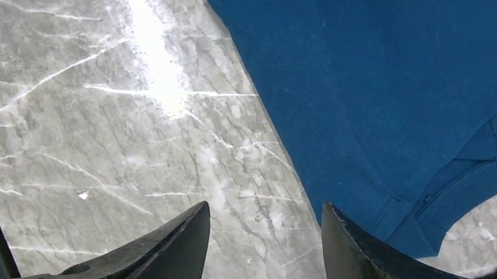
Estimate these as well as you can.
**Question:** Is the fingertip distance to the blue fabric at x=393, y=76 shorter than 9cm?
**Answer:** no

